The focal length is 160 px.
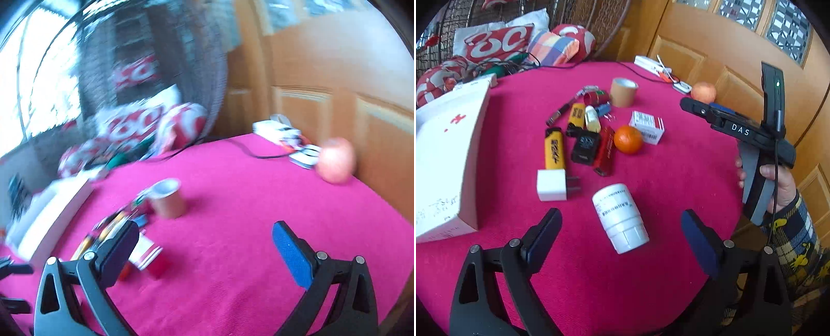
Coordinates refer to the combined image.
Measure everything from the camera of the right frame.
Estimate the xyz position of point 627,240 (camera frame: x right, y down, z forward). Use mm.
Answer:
(6, 60, 123)

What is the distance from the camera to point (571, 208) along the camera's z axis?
157 millimetres

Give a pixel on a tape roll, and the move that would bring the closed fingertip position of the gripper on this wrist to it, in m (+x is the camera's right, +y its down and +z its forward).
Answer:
(623,92), offset (0.006, -0.179, 0.143)

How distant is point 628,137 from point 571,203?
0.11 metres

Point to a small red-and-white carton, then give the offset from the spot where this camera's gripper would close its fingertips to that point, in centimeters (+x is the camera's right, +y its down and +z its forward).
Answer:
[648,127], offset (4.0, -9.6, 9.5)

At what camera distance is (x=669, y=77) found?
1.662 ft

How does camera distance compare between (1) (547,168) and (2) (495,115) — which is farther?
(2) (495,115)

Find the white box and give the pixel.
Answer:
(450,155)

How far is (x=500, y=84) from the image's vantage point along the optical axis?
0.27 meters

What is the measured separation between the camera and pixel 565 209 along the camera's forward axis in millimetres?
154

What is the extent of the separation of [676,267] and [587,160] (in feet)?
0.53

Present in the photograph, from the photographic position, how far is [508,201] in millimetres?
137

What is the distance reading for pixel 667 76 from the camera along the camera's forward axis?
0.51 m

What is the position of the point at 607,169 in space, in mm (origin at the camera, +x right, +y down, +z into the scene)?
(-15, 1, 193)

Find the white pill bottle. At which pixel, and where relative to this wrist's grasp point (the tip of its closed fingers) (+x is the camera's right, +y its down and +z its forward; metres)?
(621,218), offset (0.000, 0.007, -0.002)

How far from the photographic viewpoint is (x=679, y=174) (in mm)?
227

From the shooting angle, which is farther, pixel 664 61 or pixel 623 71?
pixel 664 61

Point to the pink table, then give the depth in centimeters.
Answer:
(674, 181), 21.6 centimeters

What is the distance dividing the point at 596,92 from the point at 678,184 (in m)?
0.21

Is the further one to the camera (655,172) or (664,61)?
(664,61)

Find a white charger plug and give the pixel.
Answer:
[553, 184]

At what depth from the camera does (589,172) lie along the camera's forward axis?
19.0 centimetres

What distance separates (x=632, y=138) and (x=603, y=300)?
0.19 meters
